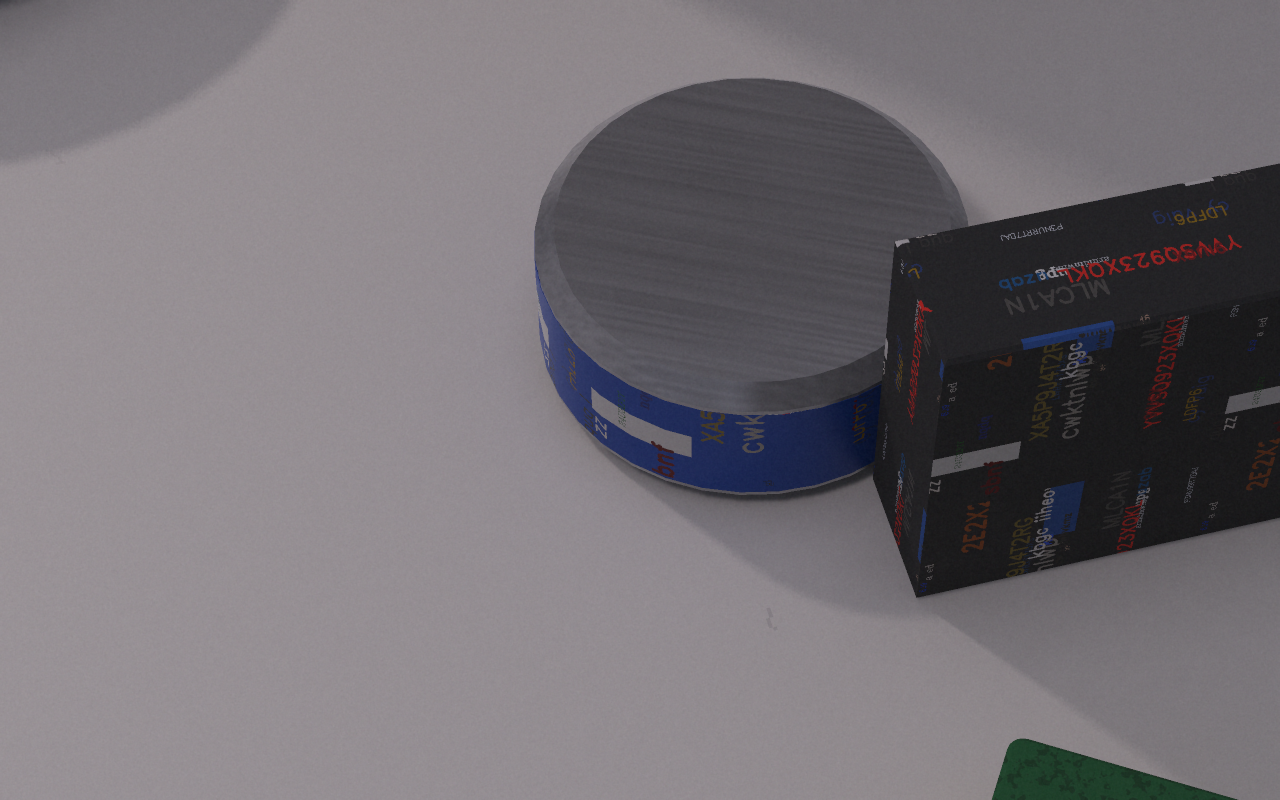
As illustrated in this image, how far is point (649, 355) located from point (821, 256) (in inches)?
1.60

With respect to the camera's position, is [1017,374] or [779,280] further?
[779,280]

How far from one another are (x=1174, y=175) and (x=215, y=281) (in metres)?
0.20

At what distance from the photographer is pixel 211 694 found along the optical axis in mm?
520

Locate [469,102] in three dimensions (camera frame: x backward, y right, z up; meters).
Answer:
(-0.609, -0.037, 0.065)

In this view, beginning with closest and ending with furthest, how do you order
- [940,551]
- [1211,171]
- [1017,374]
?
[1017,374] < [940,551] < [1211,171]

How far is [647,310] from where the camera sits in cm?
52.9

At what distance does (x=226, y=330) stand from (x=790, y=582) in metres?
0.13

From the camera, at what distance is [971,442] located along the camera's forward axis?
49.2cm

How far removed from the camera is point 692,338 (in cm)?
52.5

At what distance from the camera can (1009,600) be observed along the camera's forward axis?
530mm

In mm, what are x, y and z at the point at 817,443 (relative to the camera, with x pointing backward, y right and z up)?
(-530, 34, -8)

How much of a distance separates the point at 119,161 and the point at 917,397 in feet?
0.65

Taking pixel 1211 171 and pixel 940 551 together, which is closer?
pixel 940 551

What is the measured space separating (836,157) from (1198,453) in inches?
3.70

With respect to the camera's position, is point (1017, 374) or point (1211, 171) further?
point (1211, 171)

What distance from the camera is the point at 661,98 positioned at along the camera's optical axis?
1.841ft

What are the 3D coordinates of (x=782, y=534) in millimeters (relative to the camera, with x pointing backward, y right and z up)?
(-540, 28, -26)

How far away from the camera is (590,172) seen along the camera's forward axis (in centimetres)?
55.0

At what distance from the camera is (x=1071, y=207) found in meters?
0.49

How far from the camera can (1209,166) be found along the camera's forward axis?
1.951 feet

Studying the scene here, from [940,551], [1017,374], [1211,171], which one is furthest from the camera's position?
[1211,171]

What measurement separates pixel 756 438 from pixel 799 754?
60 millimetres
